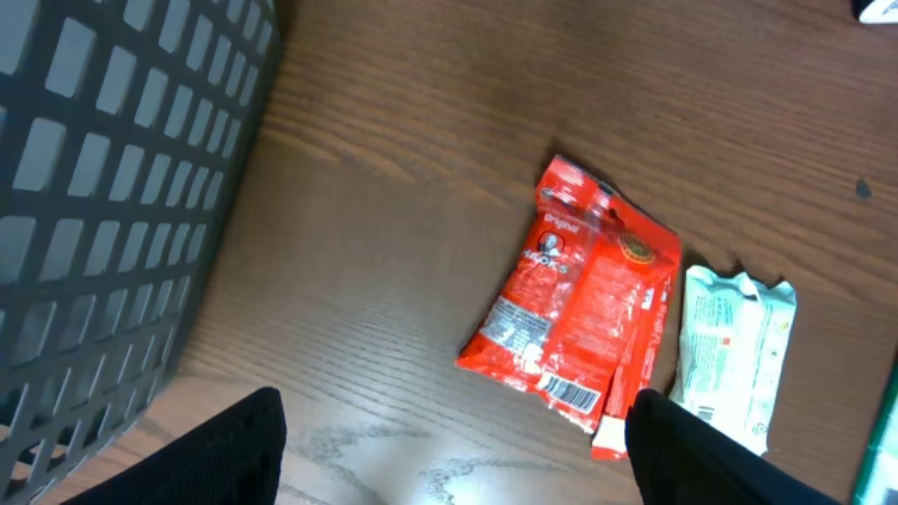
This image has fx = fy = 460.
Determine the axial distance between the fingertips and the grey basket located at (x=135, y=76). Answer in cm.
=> 13.1 cm
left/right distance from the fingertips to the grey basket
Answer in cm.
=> Left: 13.3 cm
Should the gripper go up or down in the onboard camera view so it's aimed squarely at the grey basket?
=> Up
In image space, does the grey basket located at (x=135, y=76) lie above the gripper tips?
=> Yes
